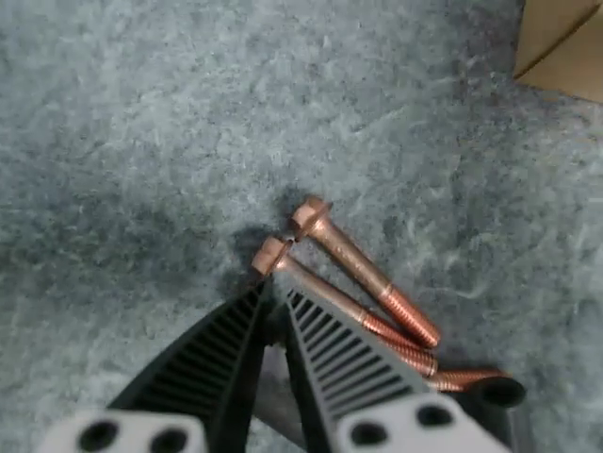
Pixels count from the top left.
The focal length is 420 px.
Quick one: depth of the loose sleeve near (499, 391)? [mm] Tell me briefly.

It's roughly 160 millimeters from the lens.

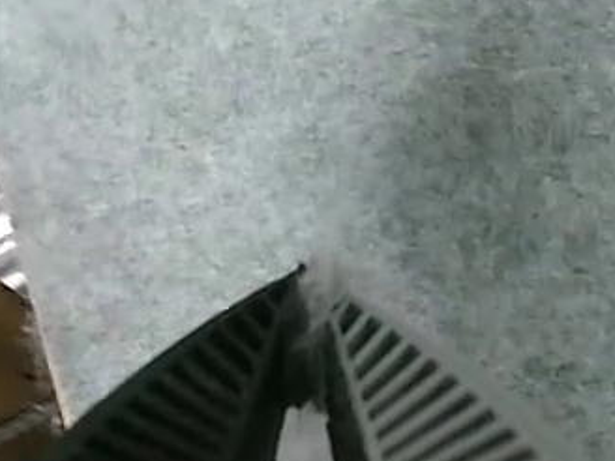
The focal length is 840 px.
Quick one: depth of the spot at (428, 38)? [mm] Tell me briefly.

It's roughly 267 millimeters from the lens.

